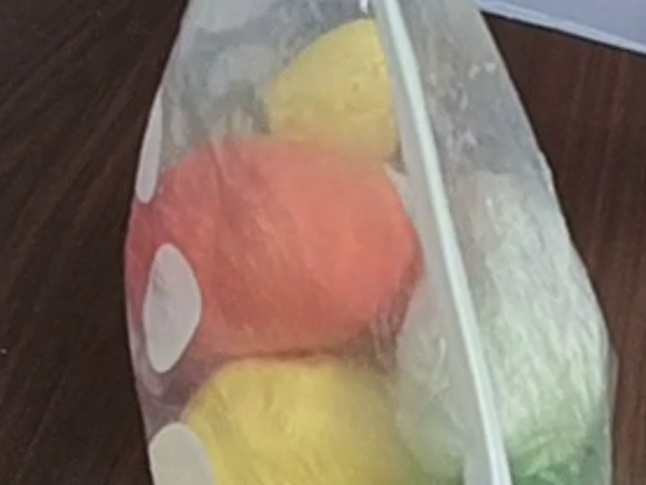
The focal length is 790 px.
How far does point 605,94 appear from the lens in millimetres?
498

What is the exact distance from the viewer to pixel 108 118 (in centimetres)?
45.3

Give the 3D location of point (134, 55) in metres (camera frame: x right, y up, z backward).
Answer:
(-0.124, 0.116, -0.492)

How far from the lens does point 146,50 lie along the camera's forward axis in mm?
494

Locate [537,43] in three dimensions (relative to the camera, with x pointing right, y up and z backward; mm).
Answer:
(150, 140, -528)

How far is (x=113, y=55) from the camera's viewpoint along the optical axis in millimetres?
490

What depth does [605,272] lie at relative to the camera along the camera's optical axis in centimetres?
40.2

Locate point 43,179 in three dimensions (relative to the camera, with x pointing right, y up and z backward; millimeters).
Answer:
(-156, 31, -422)

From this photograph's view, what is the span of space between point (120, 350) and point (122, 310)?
0.85 inches

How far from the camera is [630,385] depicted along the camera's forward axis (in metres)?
0.36

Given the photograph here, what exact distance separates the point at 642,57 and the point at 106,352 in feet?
1.36

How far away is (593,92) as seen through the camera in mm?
497

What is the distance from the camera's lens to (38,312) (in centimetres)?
37.0

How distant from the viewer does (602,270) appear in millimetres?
404
